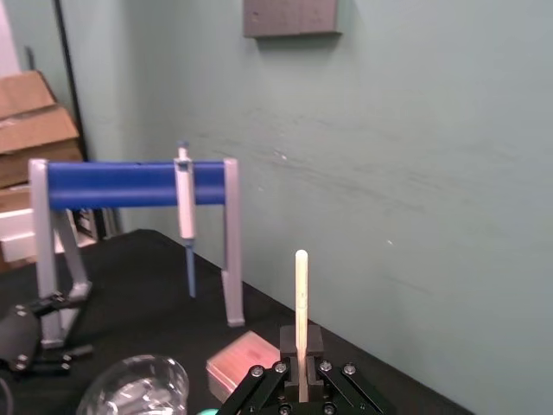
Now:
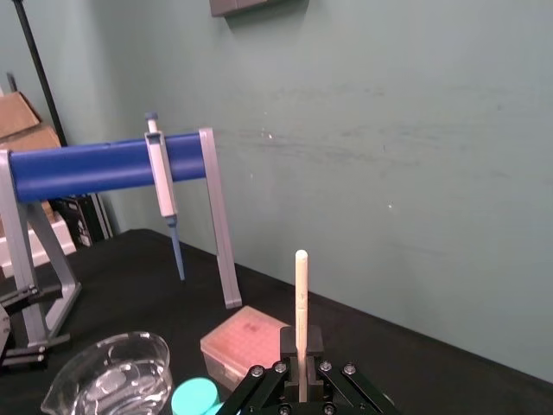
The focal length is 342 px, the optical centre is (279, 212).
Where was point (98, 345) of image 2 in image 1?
[125, 362]
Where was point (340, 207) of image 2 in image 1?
[342, 234]
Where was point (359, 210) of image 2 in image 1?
[360, 240]
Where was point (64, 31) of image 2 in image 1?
[91, 19]
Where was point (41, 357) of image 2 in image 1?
[66, 365]
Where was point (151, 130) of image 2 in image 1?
[181, 158]
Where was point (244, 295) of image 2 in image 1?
[247, 315]
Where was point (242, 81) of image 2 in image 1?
[263, 101]
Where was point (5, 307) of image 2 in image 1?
[35, 312]
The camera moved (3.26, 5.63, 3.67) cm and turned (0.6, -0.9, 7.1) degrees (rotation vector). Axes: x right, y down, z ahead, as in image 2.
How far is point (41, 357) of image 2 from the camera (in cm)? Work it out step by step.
Match in image 1: (66, 365)
Lens distortion: small
With the camera's turn undone = (66, 365) rotated by (-0.6, 0.9, -7.1) degrees = (93, 393)
Parallax in x = 93 - 41 = 52 px
Pixels from centre = 93 - 279 = -186 px
Depth = (focal length × move right - pixels from centre × move ahead) / parallax = (342 × 3.26 - (-186) × 3.67) / 52 = (1114.92 - (-682.62)) / 52 = 1797.54 / 52 = 34.6 cm
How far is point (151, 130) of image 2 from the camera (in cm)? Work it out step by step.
Match in image 1: (181, 158)
Lens distortion: small
With the camera's turn undone = (181, 158) rotated by (-0.6, 0.9, -7.1) degrees = (181, 174)
Parallax in y = 174 - 130 = 44 px
Pixels from centre = 174 - 212 = -38 px
Depth = (focal length × move down - pixels from centre × move ahead) / parallax = (342 × 5.63 - (-38) × 3.67) / 44 = (1925.46 - (-139.46)) / 44 = 2064.92 / 44 = 46.9 cm
